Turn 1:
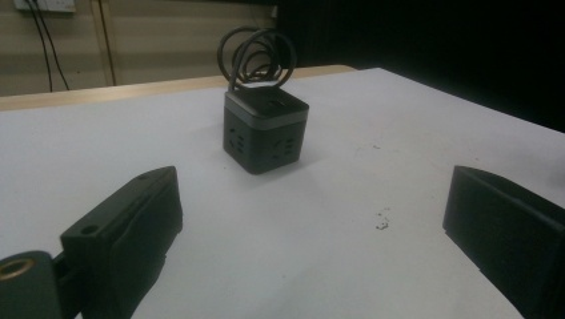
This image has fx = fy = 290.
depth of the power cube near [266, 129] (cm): 23
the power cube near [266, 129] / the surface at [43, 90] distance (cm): 139
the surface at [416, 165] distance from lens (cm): 31
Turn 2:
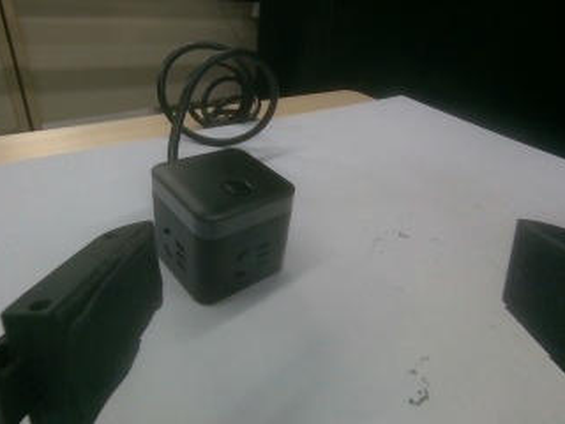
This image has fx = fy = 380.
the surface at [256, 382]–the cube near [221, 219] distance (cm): 7
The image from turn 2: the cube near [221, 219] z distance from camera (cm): 18
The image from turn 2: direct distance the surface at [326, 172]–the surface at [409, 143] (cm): 14
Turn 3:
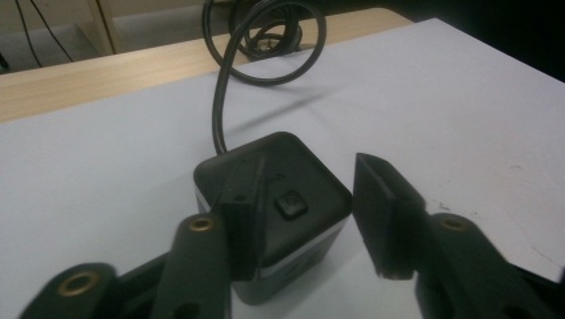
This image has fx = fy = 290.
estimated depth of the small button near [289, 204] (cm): 13
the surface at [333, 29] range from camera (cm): 42
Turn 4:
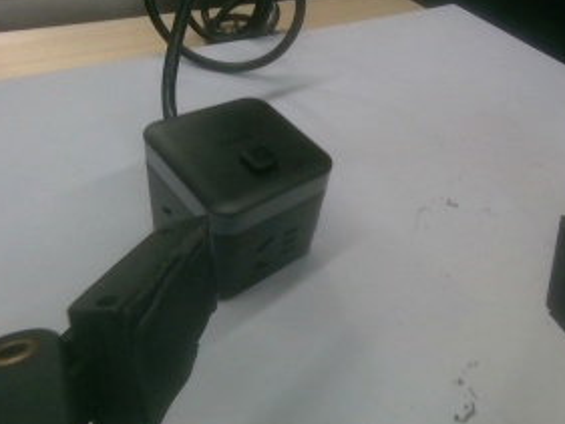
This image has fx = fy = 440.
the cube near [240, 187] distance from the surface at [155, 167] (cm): 4
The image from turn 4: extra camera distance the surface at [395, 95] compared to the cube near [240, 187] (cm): 18
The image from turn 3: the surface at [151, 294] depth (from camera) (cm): 6
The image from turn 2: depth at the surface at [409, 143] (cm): 43
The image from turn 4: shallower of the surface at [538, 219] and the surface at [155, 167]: surface at [155, 167]
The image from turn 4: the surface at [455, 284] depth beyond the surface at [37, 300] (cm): 3
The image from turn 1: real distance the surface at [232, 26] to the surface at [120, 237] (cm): 171
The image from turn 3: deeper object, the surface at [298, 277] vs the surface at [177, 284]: surface at [298, 277]
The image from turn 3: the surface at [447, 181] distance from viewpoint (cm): 23
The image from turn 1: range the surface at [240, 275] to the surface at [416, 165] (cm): 23
